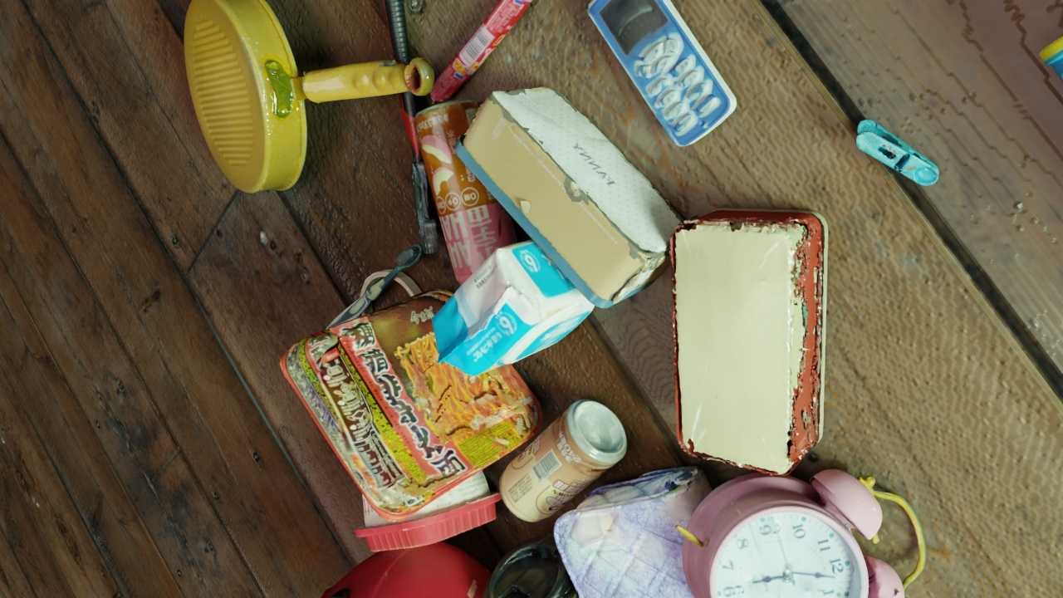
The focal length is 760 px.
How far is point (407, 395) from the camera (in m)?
0.601
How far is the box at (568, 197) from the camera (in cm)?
54.7
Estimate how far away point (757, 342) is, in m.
0.465
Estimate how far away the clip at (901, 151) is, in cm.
44.6
